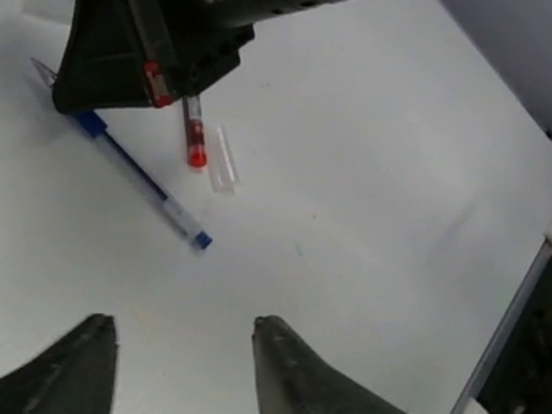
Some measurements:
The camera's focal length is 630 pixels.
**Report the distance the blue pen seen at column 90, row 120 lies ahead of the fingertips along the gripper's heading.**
Around 0.185 metres.

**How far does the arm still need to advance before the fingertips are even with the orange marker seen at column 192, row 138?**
Around 0.204 metres.

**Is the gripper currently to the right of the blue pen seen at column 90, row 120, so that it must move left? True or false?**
True.

